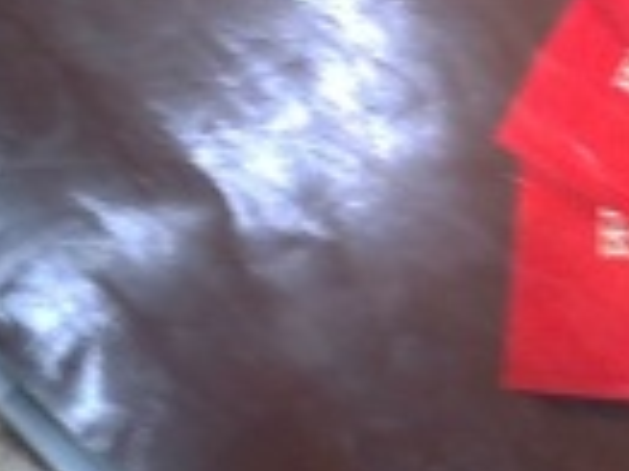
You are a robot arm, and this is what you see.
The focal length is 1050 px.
What's the depth to the glossy dark magazine seen at x=228, y=141 in metres?
Answer:
That's 0.117 meters.
Is the point at x=314, y=98 more than 0.2 meters from where the picture was taken? Yes or no?
Answer:
No
How far from the camera would you say the point at x=607, y=391 is in metres?
Answer:
Roughly 0.121 meters.
How far is the point at x=199, y=434 from where the picture was taken in metres?
Answer:
Roughly 0.119 meters.
what is distance of the point at x=592, y=161 to the camera
[metres]
Answer:
Depth: 0.126 meters.
Compute the depth of the point at x=492, y=382 in camera coordinates. [metres]
Answer:
I'd estimate 0.127 meters.
